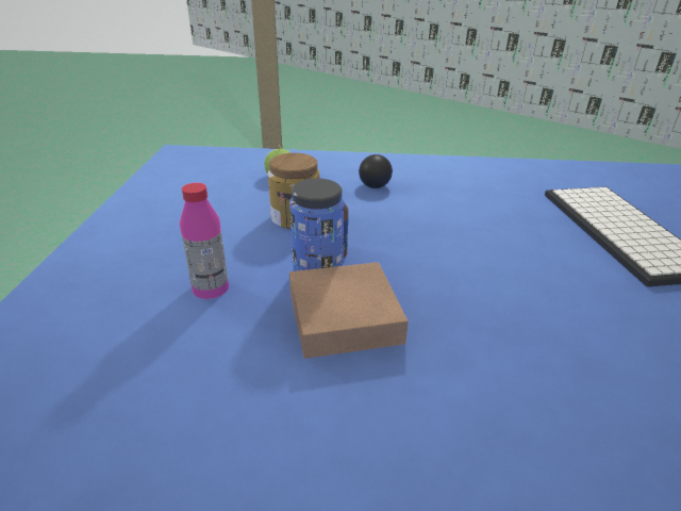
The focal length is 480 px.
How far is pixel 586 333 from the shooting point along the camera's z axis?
614mm

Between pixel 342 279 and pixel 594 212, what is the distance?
0.51 meters

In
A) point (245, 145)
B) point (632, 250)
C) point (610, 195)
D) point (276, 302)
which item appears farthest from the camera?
point (245, 145)

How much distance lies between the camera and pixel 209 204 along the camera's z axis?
24.01 inches

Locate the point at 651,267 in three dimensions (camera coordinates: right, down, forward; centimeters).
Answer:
(45.9, 1.8, 71.1)

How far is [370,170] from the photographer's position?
36.23 inches

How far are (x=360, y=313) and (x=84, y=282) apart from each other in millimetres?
405

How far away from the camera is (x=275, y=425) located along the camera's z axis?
1.613 ft

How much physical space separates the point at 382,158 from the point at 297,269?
0.35 meters

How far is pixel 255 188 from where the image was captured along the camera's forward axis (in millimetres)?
954

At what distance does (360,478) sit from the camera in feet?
1.46

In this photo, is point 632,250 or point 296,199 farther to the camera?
point 632,250

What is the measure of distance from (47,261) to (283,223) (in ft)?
1.20

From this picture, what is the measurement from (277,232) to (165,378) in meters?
0.34

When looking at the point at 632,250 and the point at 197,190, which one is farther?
the point at 632,250

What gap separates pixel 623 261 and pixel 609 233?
2.71 inches

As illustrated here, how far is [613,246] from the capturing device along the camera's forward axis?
76.5cm

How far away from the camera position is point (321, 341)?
0.56m

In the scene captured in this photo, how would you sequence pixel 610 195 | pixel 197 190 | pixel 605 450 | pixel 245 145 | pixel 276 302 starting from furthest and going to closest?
pixel 245 145
pixel 610 195
pixel 276 302
pixel 197 190
pixel 605 450

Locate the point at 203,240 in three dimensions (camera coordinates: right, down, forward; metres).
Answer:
(-0.174, -0.020, 0.612)

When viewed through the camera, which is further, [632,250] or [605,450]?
[632,250]

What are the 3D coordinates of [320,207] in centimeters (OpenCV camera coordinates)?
(-2.5, -6.2, 61.5)

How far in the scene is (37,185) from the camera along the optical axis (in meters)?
2.36
